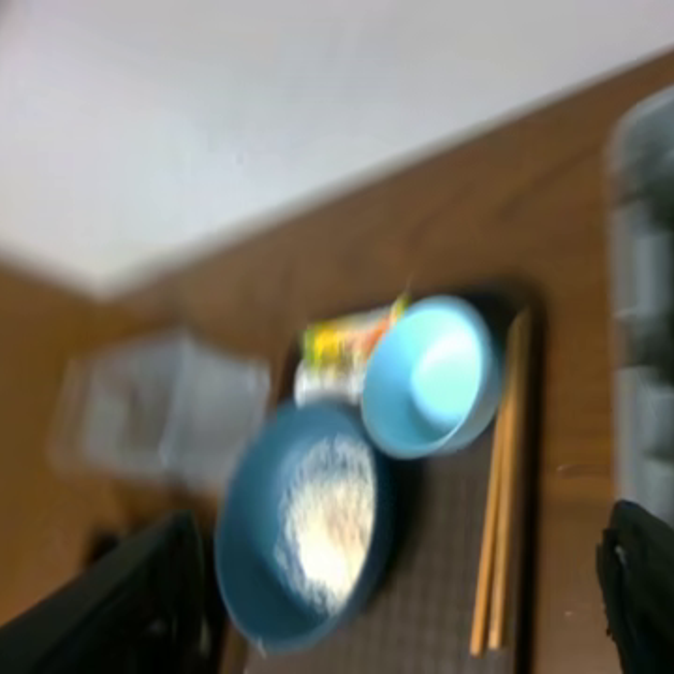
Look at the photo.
Must the jaws be moved left so they line up with the brown serving tray at (x=407, y=635)?
Answer: no
Looking through the gripper camera, what's the vertical distance between the gripper's aim line and the brown serving tray at (x=407, y=635)? Answer in cm. Roughly is fine. Tell me briefly.
Answer: Approximately 32 cm down.
Do you know how far the fingertips are from the light-blue bowl at (x=431, y=377)? Answer in cm. Roughly is fine. Tell me briefly.
Answer: Roughly 43 cm.
